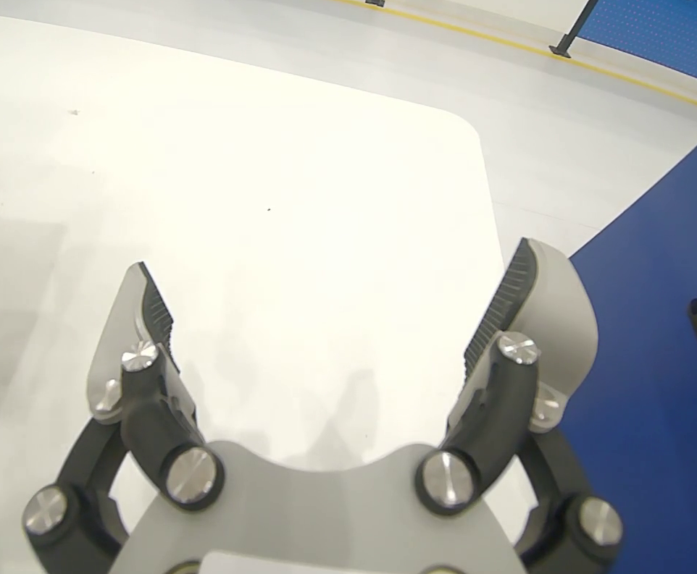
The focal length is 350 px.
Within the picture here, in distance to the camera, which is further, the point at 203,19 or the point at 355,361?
the point at 203,19

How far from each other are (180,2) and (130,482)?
9.236 ft

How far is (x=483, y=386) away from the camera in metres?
0.082

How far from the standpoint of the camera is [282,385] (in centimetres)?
24.2

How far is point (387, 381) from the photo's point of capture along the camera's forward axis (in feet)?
0.854

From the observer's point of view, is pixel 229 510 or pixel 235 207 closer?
pixel 229 510

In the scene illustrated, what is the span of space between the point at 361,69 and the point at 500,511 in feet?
7.081

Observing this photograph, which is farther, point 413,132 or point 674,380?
point 413,132

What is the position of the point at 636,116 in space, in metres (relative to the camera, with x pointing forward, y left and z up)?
(2.186, -1.862, 1.087)

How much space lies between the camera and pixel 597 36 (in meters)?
2.328

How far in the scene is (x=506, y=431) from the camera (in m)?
0.074

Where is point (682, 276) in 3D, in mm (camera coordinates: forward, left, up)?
(266, -247, 7)

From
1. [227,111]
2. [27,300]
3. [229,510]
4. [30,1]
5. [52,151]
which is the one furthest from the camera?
[30,1]

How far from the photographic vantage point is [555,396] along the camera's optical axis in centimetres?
9.2

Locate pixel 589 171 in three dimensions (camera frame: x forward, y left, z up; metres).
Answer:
(1.752, -1.216, 0.571)

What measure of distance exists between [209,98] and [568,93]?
259.8 centimetres

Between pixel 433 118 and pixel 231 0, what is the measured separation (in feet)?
8.373

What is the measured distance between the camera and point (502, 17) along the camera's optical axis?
238.3 cm

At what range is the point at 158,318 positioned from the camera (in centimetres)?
10.3

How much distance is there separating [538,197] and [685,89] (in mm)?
2187

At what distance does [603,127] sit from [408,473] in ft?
8.696

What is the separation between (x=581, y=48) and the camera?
2426mm

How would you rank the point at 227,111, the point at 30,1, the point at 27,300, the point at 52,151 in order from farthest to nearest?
the point at 30,1 → the point at 227,111 → the point at 52,151 → the point at 27,300
